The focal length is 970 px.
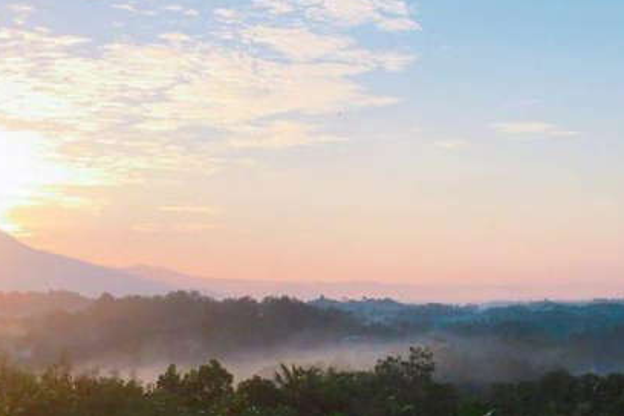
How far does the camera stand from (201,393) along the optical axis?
67.6 feet

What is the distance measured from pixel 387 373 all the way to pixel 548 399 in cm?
776

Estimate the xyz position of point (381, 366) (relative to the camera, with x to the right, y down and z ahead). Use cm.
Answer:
(212, 480, 2942)

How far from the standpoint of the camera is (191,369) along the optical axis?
21.4m

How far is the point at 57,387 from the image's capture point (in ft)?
56.8

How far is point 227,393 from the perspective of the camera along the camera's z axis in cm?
1998

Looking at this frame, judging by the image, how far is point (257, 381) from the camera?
21933 mm

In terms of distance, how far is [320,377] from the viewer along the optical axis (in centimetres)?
2290

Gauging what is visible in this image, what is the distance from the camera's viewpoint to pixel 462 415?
380cm

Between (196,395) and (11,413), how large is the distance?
20.7ft

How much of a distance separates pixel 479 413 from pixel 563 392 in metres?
32.1

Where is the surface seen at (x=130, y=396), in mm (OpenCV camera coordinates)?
(-3359, 3512, 18230)

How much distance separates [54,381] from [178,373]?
4.38m

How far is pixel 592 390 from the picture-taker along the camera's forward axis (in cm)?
3423

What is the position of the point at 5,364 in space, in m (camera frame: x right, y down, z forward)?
(-5.98, 3.06, 19.25)

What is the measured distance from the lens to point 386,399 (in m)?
23.9

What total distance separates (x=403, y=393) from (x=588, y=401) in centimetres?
1015

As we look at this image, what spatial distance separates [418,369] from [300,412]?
9.34 metres
